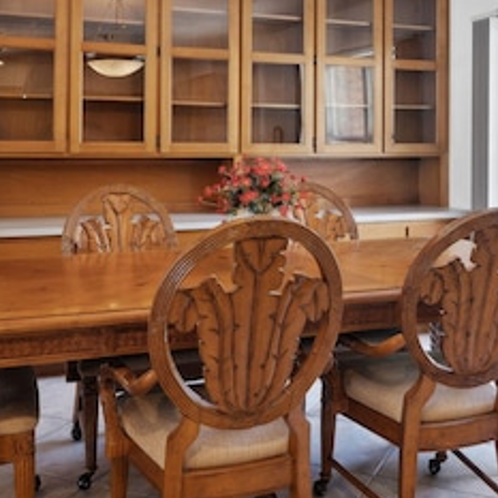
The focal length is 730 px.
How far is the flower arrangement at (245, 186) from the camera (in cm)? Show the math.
Edge pixels: (203, 191), (300, 189)
Real span ~ 34.3 cm
Span in the image = sqrt((300 - 203)**2 + (191 - 189)**2) = 97 px
Depth = focal length * real span / span in the image = 730 * 34.3 / 97 = 258.1 cm
